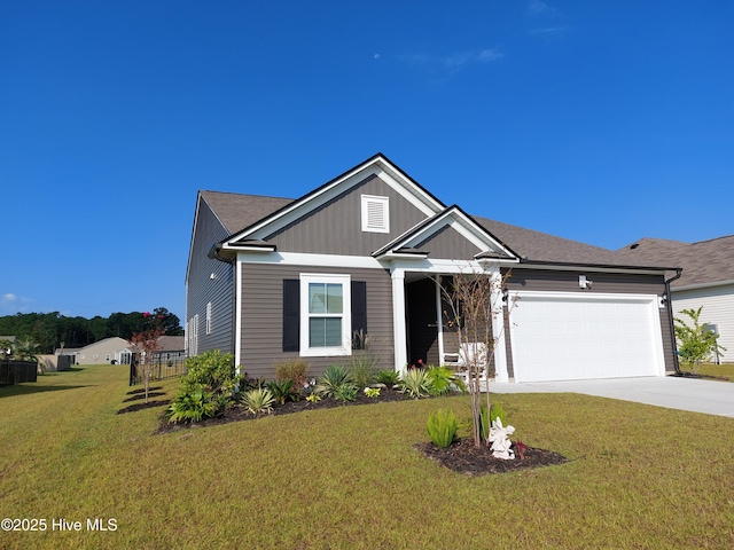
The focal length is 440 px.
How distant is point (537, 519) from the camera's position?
3.51 meters

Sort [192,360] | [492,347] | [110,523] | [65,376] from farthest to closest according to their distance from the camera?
[65,376]
[192,360]
[492,347]
[110,523]

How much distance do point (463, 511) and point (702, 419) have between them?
5286mm

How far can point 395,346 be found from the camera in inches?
430

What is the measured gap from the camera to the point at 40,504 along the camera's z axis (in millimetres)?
4191

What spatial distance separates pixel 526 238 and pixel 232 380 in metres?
10.4

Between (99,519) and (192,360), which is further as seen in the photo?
(192,360)

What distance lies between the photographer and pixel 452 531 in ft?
11.1

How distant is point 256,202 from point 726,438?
44.8 feet

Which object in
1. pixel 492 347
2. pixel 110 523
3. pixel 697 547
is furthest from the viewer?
pixel 492 347

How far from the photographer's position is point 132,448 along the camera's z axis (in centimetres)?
611

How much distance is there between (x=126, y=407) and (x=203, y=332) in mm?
6195

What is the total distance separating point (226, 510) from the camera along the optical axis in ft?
12.7

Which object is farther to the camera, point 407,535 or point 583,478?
point 583,478

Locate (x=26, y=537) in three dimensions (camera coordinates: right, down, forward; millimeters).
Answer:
(-2726, 2110, 3555)

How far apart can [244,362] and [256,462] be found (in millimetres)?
4830

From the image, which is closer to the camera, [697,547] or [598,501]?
[697,547]

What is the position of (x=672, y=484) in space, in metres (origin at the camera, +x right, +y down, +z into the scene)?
(2.89, 1.98, 4.19)

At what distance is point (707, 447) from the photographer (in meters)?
5.34

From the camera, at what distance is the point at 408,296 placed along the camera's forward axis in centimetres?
1432

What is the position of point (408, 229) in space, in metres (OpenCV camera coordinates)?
(1.14, -1.23, 12.09)

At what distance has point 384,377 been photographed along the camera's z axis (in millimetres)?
10102

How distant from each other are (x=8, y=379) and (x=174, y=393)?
15142 mm
